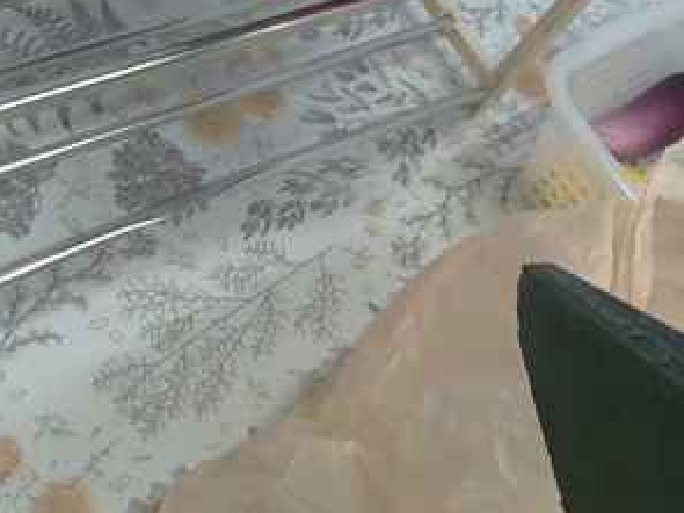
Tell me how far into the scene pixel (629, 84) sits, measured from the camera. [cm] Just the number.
65.4
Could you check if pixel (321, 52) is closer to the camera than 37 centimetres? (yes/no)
No.
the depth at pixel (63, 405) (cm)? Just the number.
44.5
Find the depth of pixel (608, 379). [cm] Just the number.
11.6
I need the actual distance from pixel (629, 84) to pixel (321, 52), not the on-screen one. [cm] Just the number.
22.1
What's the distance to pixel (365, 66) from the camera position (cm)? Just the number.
62.7
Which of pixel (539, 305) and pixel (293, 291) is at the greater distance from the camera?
pixel (293, 291)
